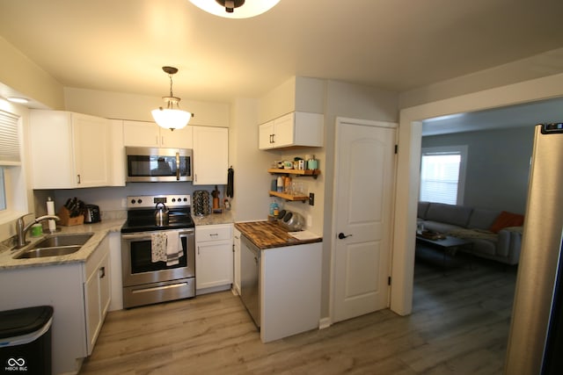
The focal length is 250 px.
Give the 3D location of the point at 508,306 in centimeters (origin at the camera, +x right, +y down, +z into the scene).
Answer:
(278, 146, 309)

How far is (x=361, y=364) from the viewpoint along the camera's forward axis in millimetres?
2125

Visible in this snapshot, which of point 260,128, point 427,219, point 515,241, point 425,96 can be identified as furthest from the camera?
point 427,219

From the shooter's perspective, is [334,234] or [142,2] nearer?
[142,2]

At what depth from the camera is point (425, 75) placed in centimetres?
231

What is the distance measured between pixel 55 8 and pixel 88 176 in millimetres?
1908

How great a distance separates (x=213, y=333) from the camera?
2.48 m

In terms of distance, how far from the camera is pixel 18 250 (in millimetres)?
2029

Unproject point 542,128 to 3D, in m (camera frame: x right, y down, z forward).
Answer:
(0.87, -0.20, 0.84)

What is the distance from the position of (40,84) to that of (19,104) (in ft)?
0.90

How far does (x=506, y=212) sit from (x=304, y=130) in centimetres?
463

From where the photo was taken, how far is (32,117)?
249 cm

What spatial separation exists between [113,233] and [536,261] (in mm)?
3309

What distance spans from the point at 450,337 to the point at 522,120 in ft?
12.7

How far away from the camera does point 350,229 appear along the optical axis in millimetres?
2688

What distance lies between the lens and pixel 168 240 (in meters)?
2.89

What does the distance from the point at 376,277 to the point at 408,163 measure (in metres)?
1.33

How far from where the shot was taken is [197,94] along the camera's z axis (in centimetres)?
312

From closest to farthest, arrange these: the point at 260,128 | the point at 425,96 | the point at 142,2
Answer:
the point at 142,2, the point at 425,96, the point at 260,128

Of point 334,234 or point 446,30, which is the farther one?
point 334,234

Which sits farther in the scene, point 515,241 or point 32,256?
point 515,241

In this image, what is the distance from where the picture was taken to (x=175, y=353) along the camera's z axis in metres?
2.21

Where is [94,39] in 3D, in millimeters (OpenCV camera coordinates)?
(-1284, -1021, 1728)
